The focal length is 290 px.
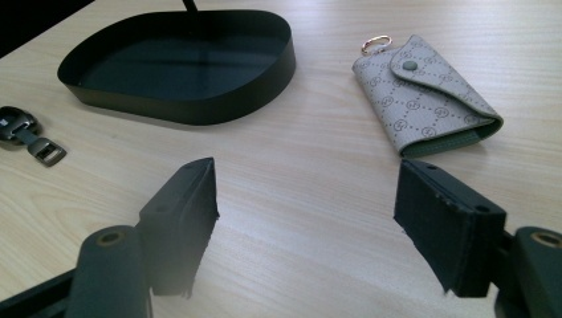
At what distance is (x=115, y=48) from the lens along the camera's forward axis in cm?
39.8

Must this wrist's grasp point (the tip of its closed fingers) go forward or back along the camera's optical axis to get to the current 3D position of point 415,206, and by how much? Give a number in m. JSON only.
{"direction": "back", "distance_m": 0.025}

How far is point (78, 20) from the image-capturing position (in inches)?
20.73

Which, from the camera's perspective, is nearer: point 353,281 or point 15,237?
point 353,281

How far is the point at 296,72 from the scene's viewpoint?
283mm

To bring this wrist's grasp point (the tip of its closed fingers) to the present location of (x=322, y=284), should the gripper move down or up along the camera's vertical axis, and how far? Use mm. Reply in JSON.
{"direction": "down", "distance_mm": 62}

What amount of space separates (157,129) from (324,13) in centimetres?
23.7

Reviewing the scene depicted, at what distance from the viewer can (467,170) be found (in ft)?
0.59

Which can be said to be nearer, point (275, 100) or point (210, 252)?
point (210, 252)

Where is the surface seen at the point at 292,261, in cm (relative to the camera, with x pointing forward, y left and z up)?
(16.7, -0.7, -6.0)

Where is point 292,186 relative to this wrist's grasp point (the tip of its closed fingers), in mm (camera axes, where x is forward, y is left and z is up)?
(87, 1, -12)

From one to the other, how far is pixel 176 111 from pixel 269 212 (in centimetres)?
13.2

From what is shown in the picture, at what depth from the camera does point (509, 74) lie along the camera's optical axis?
223 millimetres

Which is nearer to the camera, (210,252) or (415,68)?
(210,252)

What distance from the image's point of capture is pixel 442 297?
140mm

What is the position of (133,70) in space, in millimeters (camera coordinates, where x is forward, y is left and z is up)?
(354, 182, 109)

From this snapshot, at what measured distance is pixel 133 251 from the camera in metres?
0.06

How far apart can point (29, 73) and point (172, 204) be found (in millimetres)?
508

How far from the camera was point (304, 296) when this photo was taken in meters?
0.15

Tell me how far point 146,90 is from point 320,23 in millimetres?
212

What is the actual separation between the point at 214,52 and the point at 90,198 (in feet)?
0.67

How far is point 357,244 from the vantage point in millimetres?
165

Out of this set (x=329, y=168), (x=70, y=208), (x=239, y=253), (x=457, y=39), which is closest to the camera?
(x=239, y=253)

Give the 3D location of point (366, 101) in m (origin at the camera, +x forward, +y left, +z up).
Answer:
(0.237, -0.071, 0.047)

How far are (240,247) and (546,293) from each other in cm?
15.1

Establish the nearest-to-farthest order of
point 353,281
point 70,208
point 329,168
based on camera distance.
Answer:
point 353,281 < point 329,168 < point 70,208

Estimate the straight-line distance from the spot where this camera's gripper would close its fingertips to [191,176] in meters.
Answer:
0.04
